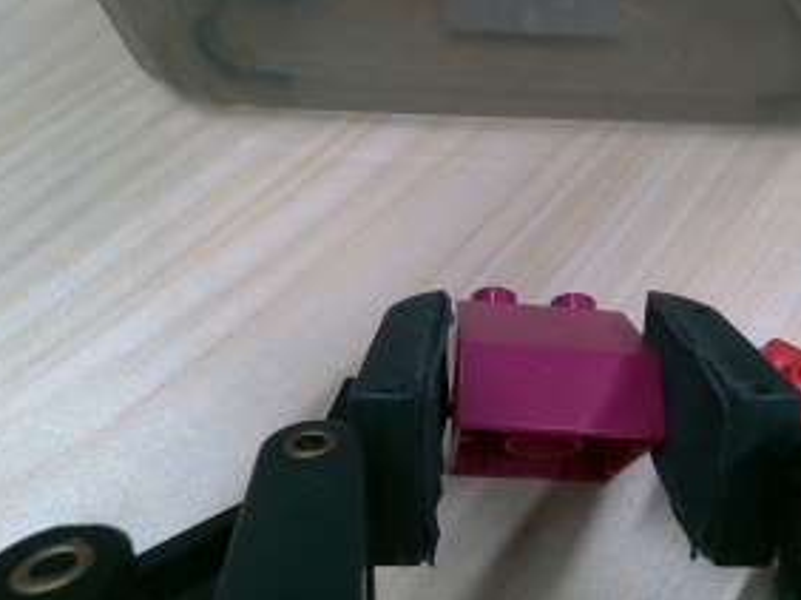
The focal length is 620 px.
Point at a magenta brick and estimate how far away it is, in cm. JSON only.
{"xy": [558, 410], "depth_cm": 8.3}
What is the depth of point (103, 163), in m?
0.14
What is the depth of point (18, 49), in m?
0.15
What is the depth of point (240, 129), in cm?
14.7
